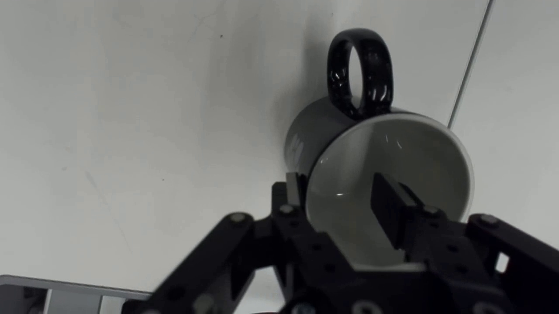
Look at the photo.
Relative to the spot at 170,276, how far back does the spot at 244,148 sit?
5.9 inches.
what is distance of the spot at 509,169 to the camera
10.4 inches.
So how far away from us is the black cup at 315,135 in this picture?
7.0 inches.
Please report the distance between the lens and the spot at 244,84.
9.0 inches.
If I'm looking through this camera, how far away is the spot at 34,130?
8.9 inches.
Work out how far the spot at 73,210 is from the camera's viewpoint.
9.6 inches.
Report the depth value at the spot at 132,32.
8.4 inches.
